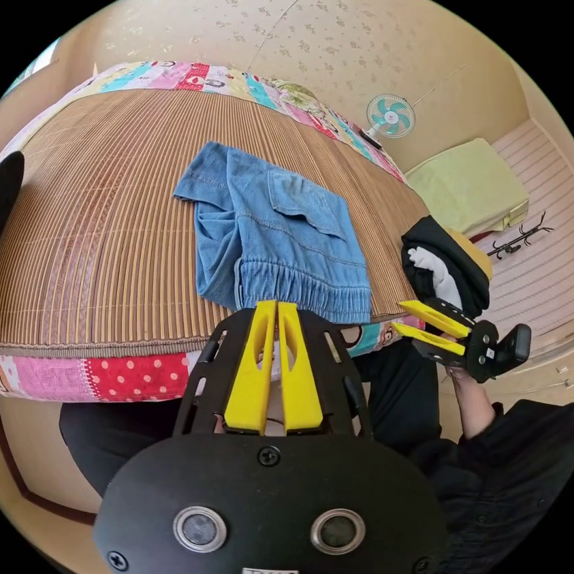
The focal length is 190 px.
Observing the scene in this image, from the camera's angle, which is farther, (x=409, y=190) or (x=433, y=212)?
(x=433, y=212)

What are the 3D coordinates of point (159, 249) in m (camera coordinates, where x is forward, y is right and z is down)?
(0.192, -0.145, -0.047)

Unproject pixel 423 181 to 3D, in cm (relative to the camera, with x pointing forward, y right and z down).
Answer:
(177.9, 160.8, -128.0)

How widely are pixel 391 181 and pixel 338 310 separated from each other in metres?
1.055

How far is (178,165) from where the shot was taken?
10.12 inches

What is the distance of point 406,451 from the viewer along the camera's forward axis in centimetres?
26.9

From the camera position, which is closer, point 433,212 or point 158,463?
point 158,463

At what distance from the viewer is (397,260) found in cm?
50.0

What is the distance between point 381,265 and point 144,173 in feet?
1.668

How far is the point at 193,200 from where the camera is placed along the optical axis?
0.233 m

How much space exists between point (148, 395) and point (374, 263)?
479 mm

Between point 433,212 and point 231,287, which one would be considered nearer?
point 231,287

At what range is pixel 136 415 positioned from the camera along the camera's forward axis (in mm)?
154

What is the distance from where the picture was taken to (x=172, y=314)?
17.2 cm

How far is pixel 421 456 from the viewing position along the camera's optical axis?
9.49 inches

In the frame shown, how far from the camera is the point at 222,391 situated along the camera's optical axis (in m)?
0.065

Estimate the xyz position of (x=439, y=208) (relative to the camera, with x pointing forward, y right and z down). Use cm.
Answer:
(167.8, 168.6, -90.9)

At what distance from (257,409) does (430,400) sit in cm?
53.2

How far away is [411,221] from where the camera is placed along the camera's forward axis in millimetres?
777

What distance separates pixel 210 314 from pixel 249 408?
0.482 ft

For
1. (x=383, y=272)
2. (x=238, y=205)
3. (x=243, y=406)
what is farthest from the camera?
(x=383, y=272)

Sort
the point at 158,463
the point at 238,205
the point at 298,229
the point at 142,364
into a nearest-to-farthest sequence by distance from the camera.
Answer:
the point at 158,463 → the point at 142,364 → the point at 238,205 → the point at 298,229

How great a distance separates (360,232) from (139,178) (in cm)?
46.6
